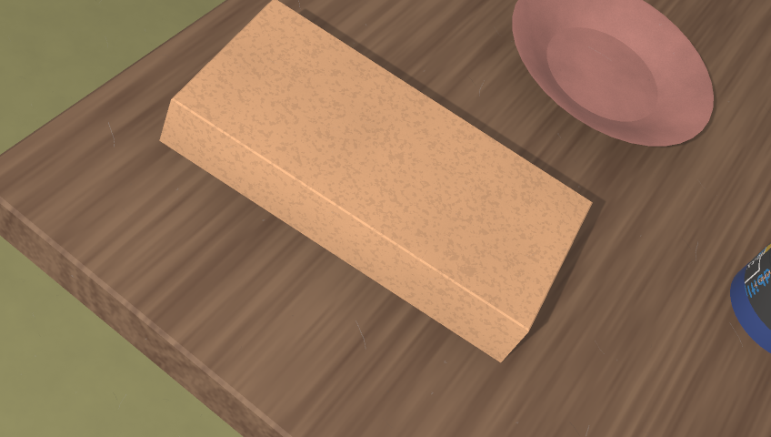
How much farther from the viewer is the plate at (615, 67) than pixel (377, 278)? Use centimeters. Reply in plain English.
Around 17 cm, I think.
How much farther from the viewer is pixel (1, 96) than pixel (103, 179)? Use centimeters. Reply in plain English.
Around 105 cm, I think.
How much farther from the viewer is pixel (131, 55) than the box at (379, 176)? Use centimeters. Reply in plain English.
Around 116 cm, I think.
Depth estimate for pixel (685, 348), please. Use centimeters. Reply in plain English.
Roughly 62 cm from the viewpoint.
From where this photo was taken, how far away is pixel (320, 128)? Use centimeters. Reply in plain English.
Around 58 cm.
